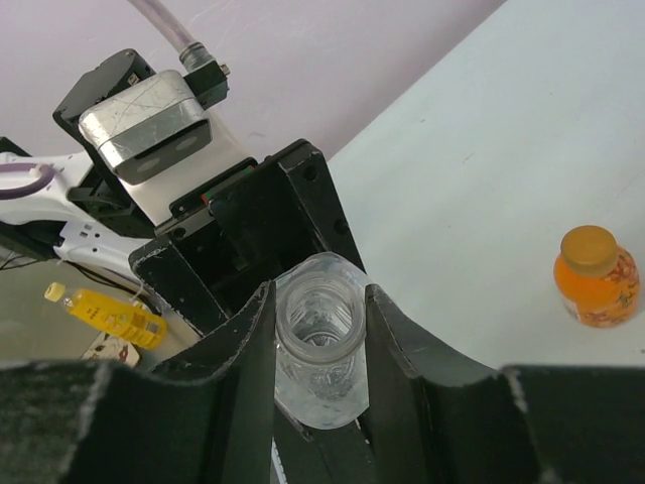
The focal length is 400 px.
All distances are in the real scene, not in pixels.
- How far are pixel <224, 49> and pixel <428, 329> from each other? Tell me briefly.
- Around 0.559 metres.
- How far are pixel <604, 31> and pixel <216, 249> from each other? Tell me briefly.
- Around 0.674 metres.
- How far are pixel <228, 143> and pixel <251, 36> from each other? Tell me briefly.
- Around 0.571 metres.
